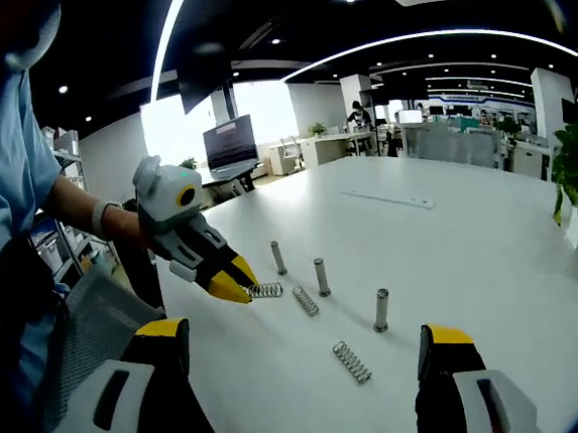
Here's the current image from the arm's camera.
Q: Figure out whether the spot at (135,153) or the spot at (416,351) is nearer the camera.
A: spot at (416,351)
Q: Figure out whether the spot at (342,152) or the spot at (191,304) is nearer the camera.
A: spot at (191,304)
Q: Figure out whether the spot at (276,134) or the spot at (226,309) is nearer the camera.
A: spot at (226,309)
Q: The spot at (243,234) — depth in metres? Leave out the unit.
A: 0.536
